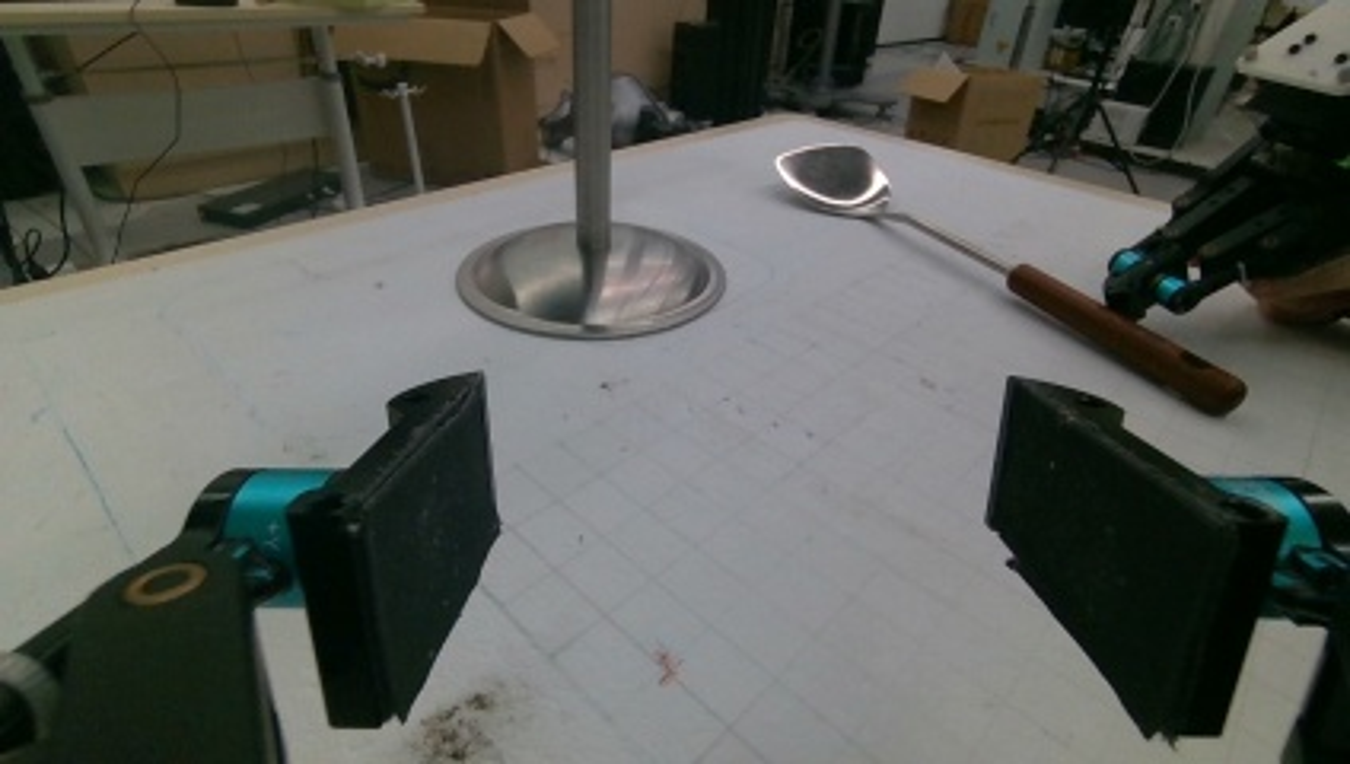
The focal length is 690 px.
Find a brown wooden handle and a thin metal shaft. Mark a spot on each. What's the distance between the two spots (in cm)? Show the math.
Brown wooden handle: at (1151, 354), depth ≈ 32.8 cm
Thin metal shaft: at (593, 68), depth ≈ 33.0 cm
Offset in the image plane ≈ 30.0 cm
Depth offset = 33.0 − 32.8 = 0.2 cm
Straight-line distance = √(offset in the image plane² + depth offset²) = √(30.0² + 0.2²) = 30.0 cm
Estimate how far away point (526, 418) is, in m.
0.28
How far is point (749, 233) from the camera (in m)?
0.46
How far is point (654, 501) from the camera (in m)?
0.25
